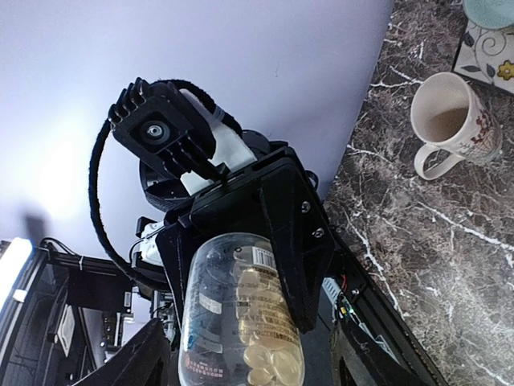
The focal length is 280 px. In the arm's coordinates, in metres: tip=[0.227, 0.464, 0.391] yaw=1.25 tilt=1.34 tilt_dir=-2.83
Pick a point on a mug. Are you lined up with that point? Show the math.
Mug: at (450, 120)
Spot straight below the gripper: (250, 333)
Error right in the image ≈ -0.007 m, after correcting for the viewing angle (in raw pixels, the point is right of the landing spot)
Error up in the image ≈ 0.226 m
Image right, in the arm's axes = (cos(yaw), sin(yaw)) = (cos(1.25), sin(1.25)) = (0.315, 0.949)
Image up, in the arm's axes = (-sin(yaw), cos(yaw)) = (-0.949, 0.315)
Move = error right × image right + error up × image up = -0.007 × (0.315, 0.949) + 0.226 × (-0.949, 0.315) = (-0.217, 0.065) m
Goal = tip + move = (0.227, 0.464) + (-0.217, 0.065) = (0.010, 0.529) m
Distance to move = √((-0.217)² + 0.065²) = 0.227 m
Lined up (within 0.02 m)? 0.227 ≥ 0.02, so no
